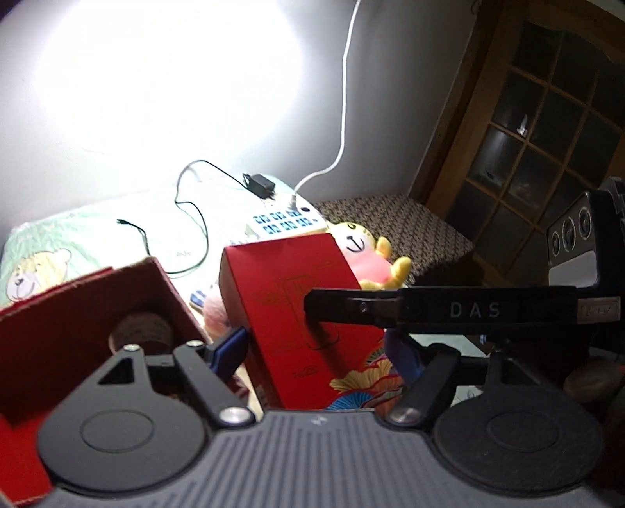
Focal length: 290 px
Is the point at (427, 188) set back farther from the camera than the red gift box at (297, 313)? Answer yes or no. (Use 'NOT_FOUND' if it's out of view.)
Yes

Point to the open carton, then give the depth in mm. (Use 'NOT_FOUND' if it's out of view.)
(78, 313), 227 mm

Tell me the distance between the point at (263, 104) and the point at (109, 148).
Close to 407 mm.

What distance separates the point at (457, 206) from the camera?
Close to 1491 mm.

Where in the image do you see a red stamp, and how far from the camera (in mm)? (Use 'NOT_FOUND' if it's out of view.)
NOT_FOUND

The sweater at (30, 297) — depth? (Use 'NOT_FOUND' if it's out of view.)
NOT_FOUND

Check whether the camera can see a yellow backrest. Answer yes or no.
No

